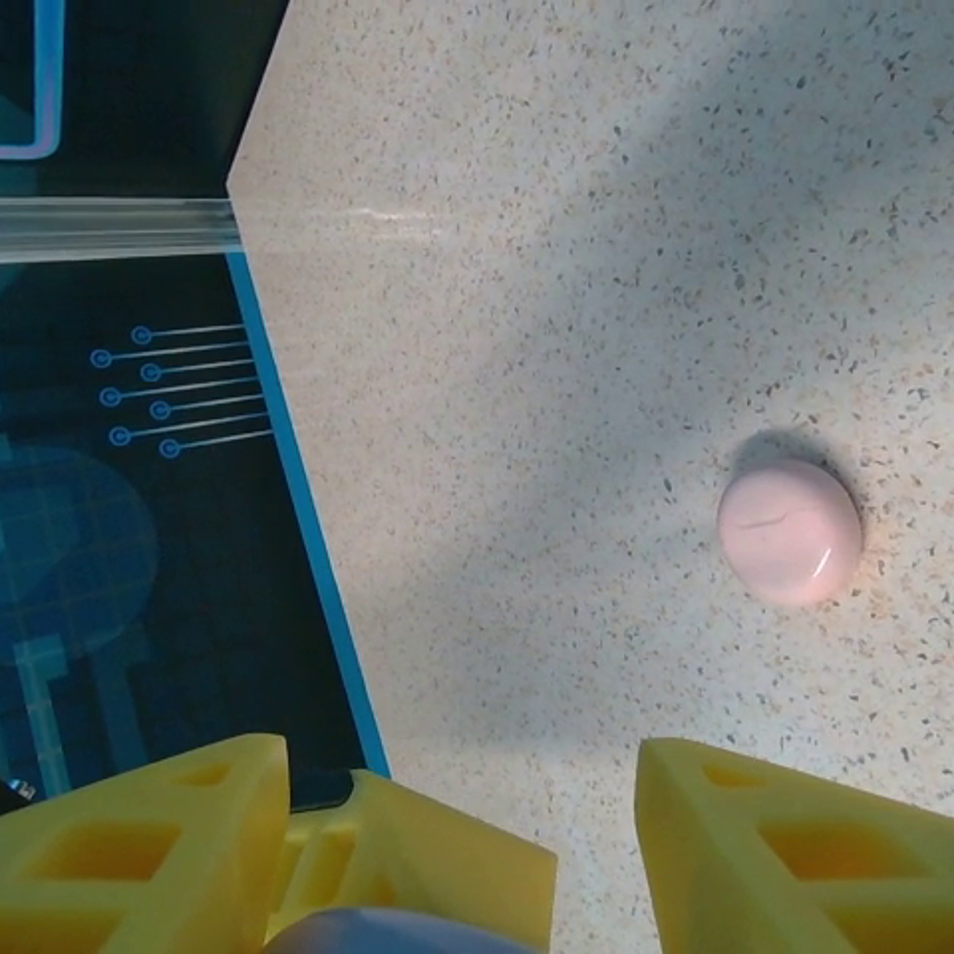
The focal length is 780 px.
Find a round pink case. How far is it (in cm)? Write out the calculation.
Pixel: (788, 533)
Edges: (771, 462), (811, 603)
Span in the image = sqrt((811 - 771)**2 + (603 - 462)**2) = 147 px
True span ~ 4.8 cm
Distance = focal length * true span / span in the image = 780 * 4.8 / 147 = 25.5 cm
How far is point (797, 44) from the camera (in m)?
0.24
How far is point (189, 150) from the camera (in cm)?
66.9
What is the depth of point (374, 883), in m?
0.10
